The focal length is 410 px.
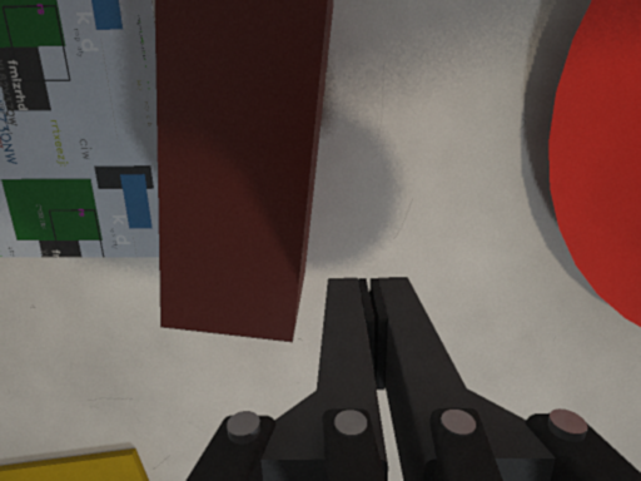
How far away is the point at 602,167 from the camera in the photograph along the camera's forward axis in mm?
136

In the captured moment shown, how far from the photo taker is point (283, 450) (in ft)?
0.187

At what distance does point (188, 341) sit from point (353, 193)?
9.5 cm

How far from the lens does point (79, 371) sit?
0.183 metres

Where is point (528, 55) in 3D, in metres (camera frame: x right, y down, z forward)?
(0.069, -0.061, 0.136)

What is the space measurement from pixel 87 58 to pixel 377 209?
115 millimetres

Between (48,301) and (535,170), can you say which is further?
(48,301)

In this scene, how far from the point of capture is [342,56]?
138 millimetres

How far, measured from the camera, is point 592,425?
183 mm

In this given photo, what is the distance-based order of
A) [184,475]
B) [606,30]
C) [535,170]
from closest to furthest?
[606,30]
[535,170]
[184,475]

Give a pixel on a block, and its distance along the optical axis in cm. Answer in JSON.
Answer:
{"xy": [237, 159], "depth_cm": 10.1}

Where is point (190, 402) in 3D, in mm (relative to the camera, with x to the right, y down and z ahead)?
(-59, 74, 186)

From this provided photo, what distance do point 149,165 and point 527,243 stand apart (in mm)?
146

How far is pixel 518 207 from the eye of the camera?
0.501ft

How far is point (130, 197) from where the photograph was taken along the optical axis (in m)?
0.156

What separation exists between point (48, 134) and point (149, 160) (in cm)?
3.8

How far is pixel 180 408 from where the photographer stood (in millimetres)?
187

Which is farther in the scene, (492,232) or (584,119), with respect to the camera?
(492,232)
